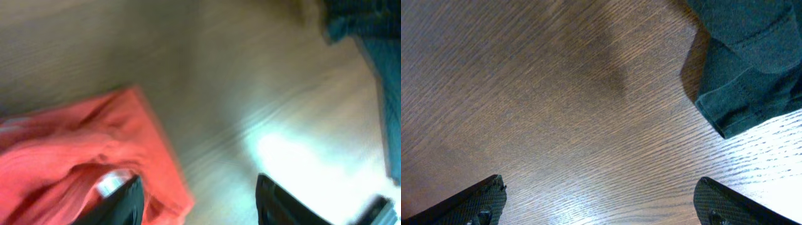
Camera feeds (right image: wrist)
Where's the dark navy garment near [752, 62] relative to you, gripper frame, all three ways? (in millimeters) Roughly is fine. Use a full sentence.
The gripper-frame move from the fingertips to the dark navy garment near [752, 62] is 75mm to the right, 52mm up and 29mm forward.
